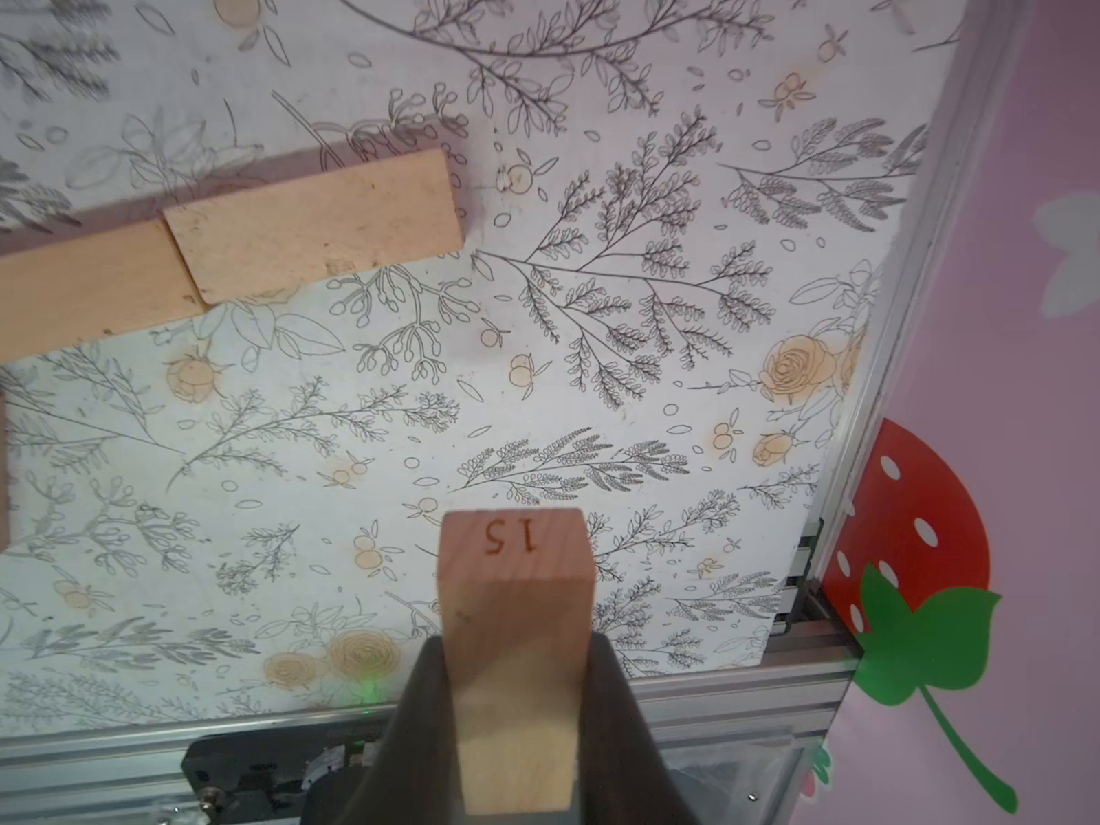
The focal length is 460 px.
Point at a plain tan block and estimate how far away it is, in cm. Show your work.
Pixel: (357, 218)
Edges: (184, 256), (452, 198)
Apparent span = sqrt((452 - 184)**2 + (256 - 198)**2) = 274 px
Real span ~ 8.9 cm
Distance from the camera = focal length * real span / apparent span = 460 * 8.9 / 274 = 14.9 cm
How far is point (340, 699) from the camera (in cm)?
27.2
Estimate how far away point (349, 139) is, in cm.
15.4
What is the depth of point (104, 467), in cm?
19.6
